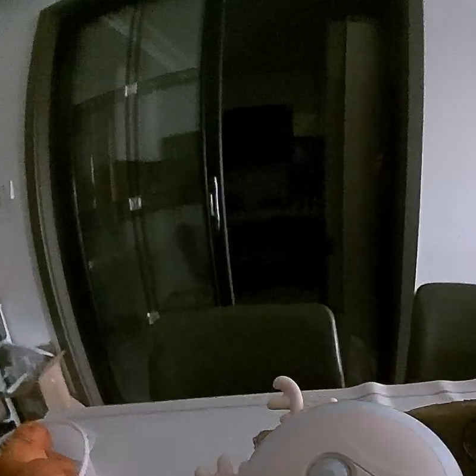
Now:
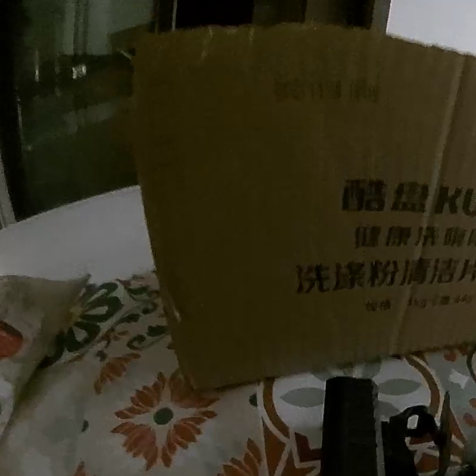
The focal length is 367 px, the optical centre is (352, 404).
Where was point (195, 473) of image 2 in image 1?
out of view
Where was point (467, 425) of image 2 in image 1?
out of view
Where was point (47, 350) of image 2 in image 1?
out of view
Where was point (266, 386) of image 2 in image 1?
out of view
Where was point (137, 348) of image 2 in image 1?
out of view
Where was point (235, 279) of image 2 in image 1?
out of view
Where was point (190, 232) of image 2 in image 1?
out of view
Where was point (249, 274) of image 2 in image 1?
out of view
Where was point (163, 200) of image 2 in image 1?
out of view
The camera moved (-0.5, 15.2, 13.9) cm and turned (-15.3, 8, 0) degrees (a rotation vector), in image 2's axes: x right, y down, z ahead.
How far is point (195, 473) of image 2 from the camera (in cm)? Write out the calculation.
Same point in image 1: out of view, so can't triangulate
Depth by eye ≈ 13.8 cm
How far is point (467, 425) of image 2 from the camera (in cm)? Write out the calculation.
Same point in image 1: out of view, so can't triangulate
Depth by eye ≈ 17.0 cm
